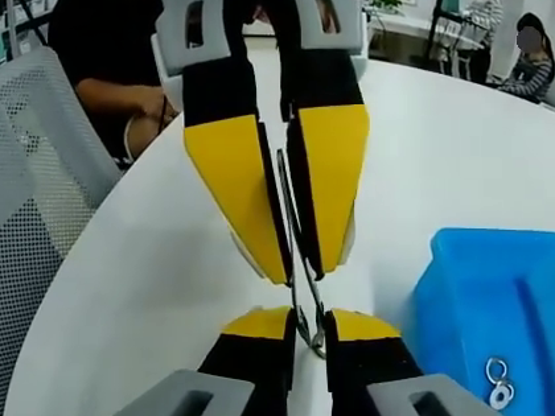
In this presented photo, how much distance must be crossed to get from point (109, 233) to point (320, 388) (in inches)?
7.45

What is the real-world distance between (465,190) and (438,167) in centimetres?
4.3

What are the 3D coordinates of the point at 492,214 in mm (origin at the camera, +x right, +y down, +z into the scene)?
(202, 11, 209)

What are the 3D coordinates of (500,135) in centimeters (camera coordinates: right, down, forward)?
(35.0, -11.0, 32.7)

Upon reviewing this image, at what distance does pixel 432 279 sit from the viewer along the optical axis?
0.132 meters

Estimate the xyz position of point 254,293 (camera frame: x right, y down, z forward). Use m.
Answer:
(-0.015, 0.053, 0.168)

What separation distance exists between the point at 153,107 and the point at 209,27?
53.2 centimetres

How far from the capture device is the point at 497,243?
0.427 ft

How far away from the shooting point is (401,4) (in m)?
2.189

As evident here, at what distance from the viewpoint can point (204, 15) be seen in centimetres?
7.9

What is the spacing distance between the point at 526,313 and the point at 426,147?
0.220 meters

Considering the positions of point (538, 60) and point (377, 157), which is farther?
point (538, 60)

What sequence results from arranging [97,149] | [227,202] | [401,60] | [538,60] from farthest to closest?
[401,60] > [538,60] > [97,149] > [227,202]

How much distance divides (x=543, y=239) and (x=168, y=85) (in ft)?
0.748

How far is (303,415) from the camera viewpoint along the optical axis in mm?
114

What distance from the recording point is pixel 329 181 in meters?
0.074

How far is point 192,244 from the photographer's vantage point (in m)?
0.194

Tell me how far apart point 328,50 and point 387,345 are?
97 millimetres

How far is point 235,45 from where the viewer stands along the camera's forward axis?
7.9 cm

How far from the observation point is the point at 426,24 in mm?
1692

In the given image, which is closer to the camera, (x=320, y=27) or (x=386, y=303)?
(x=320, y=27)

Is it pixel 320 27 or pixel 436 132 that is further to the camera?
pixel 436 132

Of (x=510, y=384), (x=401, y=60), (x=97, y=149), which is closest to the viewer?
(x=510, y=384)
